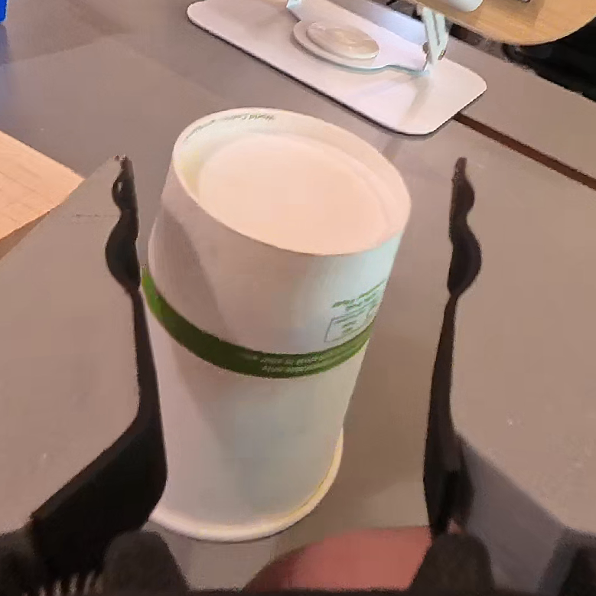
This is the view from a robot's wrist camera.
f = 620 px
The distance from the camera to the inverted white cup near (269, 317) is 14.2 centimeters.
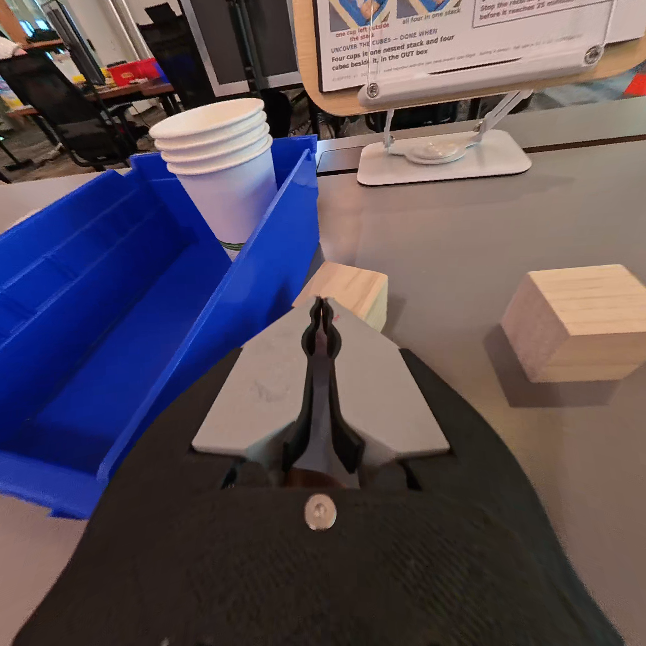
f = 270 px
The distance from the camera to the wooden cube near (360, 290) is 18.2 centimeters.
